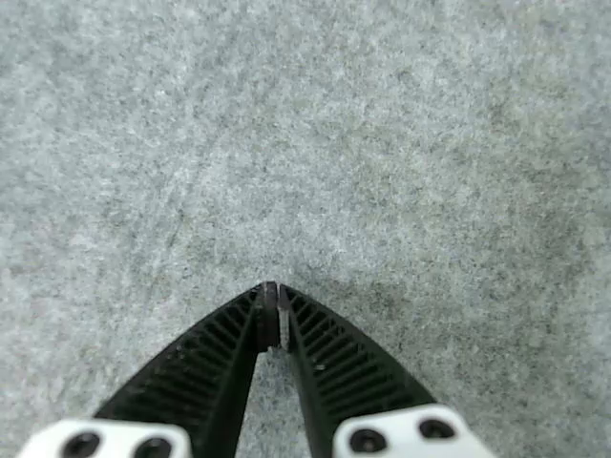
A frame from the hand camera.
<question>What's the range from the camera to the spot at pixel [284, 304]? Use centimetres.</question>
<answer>It's roughly 11.6 centimetres from the lens.</answer>
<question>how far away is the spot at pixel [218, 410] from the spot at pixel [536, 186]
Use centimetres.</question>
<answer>11.2 centimetres or so.</answer>
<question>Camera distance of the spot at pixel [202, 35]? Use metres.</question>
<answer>I'd say 0.143 metres.</answer>
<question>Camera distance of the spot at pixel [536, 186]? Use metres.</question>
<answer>Somewhere near 0.133 metres.</answer>
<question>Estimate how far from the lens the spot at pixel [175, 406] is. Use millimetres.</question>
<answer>Looks like 81 millimetres.</answer>
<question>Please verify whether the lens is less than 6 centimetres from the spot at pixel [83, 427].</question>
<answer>no</answer>
